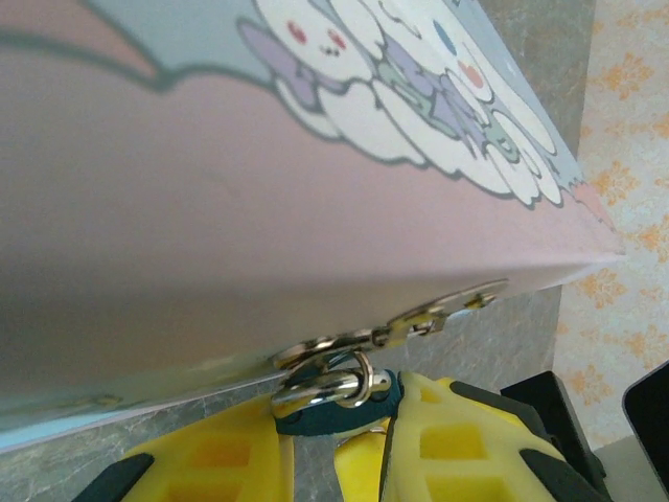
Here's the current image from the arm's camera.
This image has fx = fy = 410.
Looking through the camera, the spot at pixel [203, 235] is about 0.037 metres away.
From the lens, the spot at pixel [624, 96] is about 0.546 metres away.
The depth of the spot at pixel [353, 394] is 0.072 metres.
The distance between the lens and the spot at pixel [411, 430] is 0.070 metres.
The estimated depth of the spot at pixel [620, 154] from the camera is 0.550 metres.
